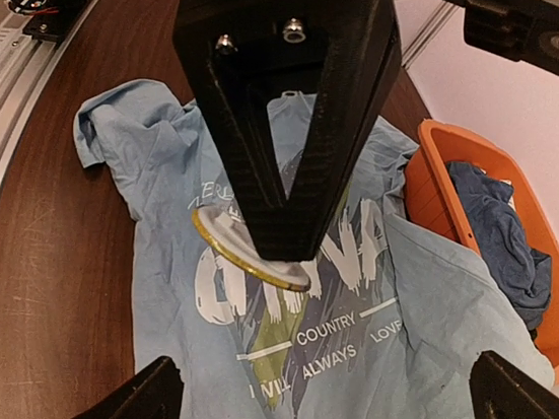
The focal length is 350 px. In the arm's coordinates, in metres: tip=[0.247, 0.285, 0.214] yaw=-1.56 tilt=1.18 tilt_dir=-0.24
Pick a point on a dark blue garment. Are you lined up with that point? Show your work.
Dark blue garment: pixel (521, 269)
Where the gripper would land if it went straight down: (201, 407)
Offset right in the image ≈ 0.380 m
Offset up in the image ≈ 0.170 m
Image right, in the arm's axes = (cos(yaw), sin(yaw)) = (cos(-1.56), sin(-1.56)) = (0.011, -1.000)
Image up, in the arm's axes = (-sin(yaw), cos(yaw)) = (1.000, 0.011)
Move = offset right * image right + offset up * image up = 0.380 * (0.011, -1.000) + 0.170 * (1.000, 0.011) = (0.174, -0.378) m
New position = tip + move = (0.247, 0.285) + (0.174, -0.378) = (0.421, -0.093) m
Length of the move = sqrt(0.174^2 + (-0.378)^2) = 0.416 m
Lined up (within 0.02 m)? 0.416 >= 0.02, so no
